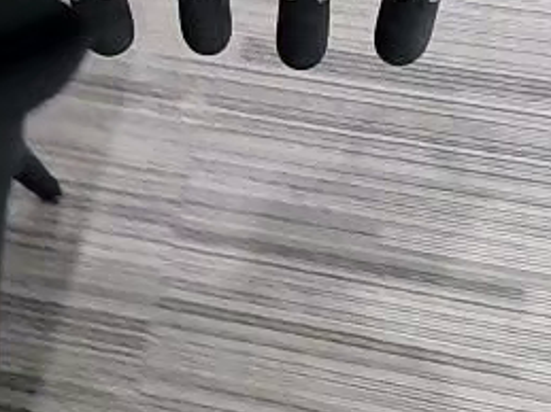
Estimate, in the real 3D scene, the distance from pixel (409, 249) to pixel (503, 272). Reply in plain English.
It's about 0.081 m.
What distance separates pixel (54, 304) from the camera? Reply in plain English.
0.582 m from the camera.
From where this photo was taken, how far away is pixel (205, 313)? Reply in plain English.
Roughly 0.580 m.
